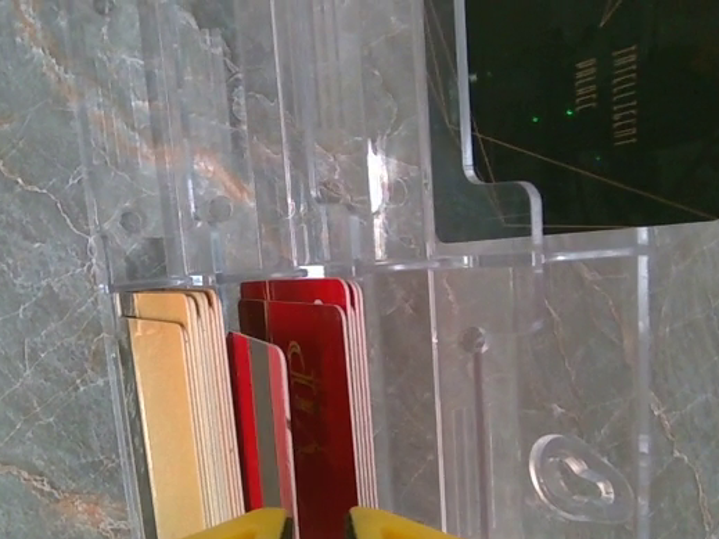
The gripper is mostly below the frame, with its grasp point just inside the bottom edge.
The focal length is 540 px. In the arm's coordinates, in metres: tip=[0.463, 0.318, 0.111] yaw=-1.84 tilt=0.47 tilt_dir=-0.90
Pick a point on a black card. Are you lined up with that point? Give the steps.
Black card: pixel (610, 104)
Where the gripper would land: (289, 484)
Error right in the image ≈ 0.041 m
Error up in the image ≈ 0.070 m
Image right, in the arm's axes = (cos(yaw), sin(yaw)) = (cos(-1.84), sin(-1.84)) = (-0.266, -0.964)
Image up, in the arm's axes = (-sin(yaw), cos(yaw)) = (0.964, -0.266)
Move = error right × image right + error up × image up = 0.041 × (-0.266, -0.964) + 0.070 × (0.964, -0.266) = (0.057, -0.058) m
Goal = tip + move = (0.463, 0.318) + (0.057, -0.058) = (0.520, 0.260) m
Length of the move = √(0.057² + (-0.058)²) = 0.081 m
Lined up (within 0.02 m)? 0.081 ≥ 0.02, so no
